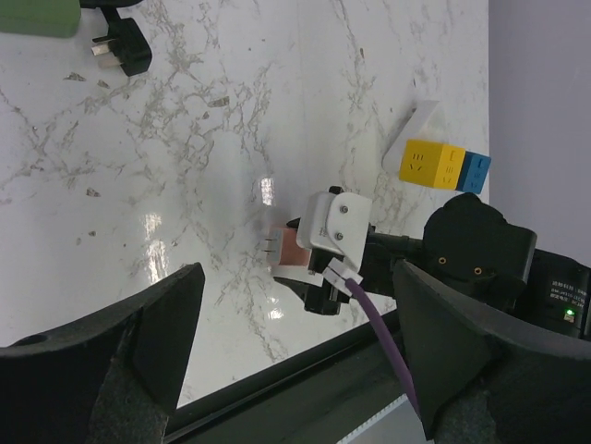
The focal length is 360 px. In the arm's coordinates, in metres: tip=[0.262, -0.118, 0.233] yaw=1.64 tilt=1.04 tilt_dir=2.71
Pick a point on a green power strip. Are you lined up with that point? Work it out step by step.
Green power strip: pixel (38, 18)
Going straight down, the gripper lands at: (142, 240)
Offset right in the picture ≈ -0.075 m
Offset up in the picture ≈ 0.157 m
Picture right, in the arm's axes = (cos(yaw), sin(yaw)) = (cos(1.64), sin(1.64)) = (-0.069, 0.998)
Picture up, in the arm's axes = (-sin(yaw), cos(yaw)) = (-0.998, -0.069)
Move = offset right · picture right + offset up · picture up = -0.075 · (-0.069, 0.998) + 0.157 · (-0.998, -0.069) = (-0.152, -0.086) m
New position = tip + move = (0.262, -0.118) + (-0.152, -0.086) = (0.110, -0.204) m
Distance to move = √((-0.152)² + (-0.086)²) = 0.175 m
Lined up (within 0.02 m)? 0.175 ≥ 0.02, so no
